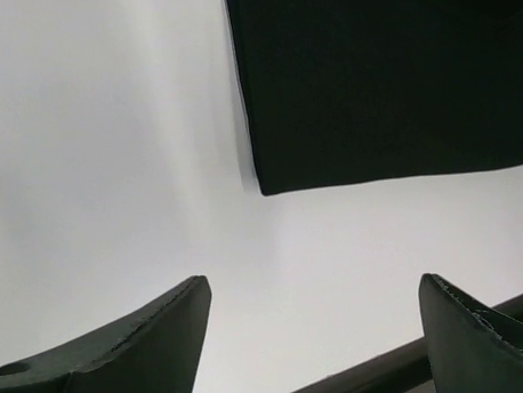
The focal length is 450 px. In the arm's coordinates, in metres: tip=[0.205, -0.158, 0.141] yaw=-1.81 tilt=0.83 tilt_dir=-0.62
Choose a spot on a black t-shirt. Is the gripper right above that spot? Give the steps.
Black t-shirt: at (386, 67)
Going straight down, the gripper lands at: (232, 237)
Offset right in the picture ≈ 0.102 m
Offset up in the picture ≈ 0.106 m
Picture right, in the arm's axes = (cos(yaw), sin(yaw)) = (cos(-1.81), sin(-1.81)) = (-0.237, -0.972)
Picture up, in the arm's axes = (-sin(yaw), cos(yaw)) = (0.972, -0.237)
Move = offset right * picture right + offset up * picture up = 0.102 * (-0.237, -0.972) + 0.106 * (0.972, -0.237) = (0.079, -0.124) m
Goal = tip + move = (0.205, -0.158) + (0.079, -0.124) = (0.284, -0.282) m
Length of the move = sqrt(0.079^2 + (-0.124)^2) = 0.147 m
Lined up (within 0.02 m)? 0.147 >= 0.02, so no
